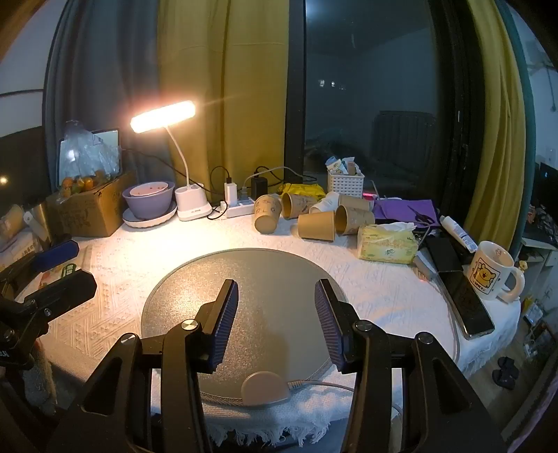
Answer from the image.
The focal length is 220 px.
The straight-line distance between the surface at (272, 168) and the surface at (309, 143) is 17 cm.
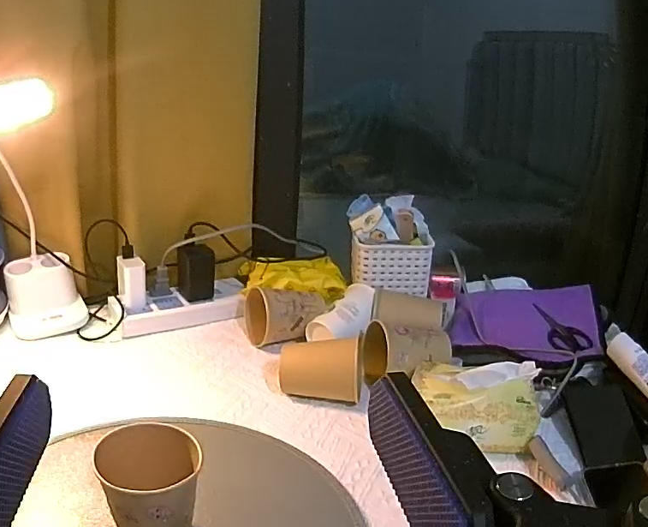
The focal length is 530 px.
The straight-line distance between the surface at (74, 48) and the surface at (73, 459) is 45 cm.
